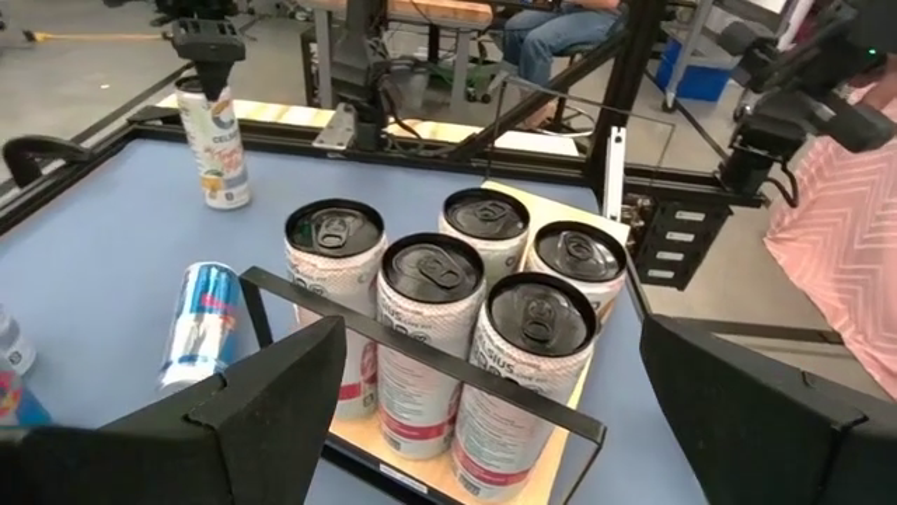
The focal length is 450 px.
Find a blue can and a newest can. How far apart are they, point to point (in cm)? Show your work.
Blue can: pixel (201, 352), depth ≈ 35.4 cm
Newest can: pixel (206, 117), depth ≈ 50.1 cm
Gap in the image plane ≈ 24.3 cm
Depth gap = 50.1 - 35.4 = 14.7 cm
Total distance = sqrt(gap in the image plane^2 + depth gap^2) = sqrt(24.3^2 + 14.7^2) = 28.4 cm
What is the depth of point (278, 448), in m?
0.073
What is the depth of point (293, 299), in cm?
23.8
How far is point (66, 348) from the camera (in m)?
0.399
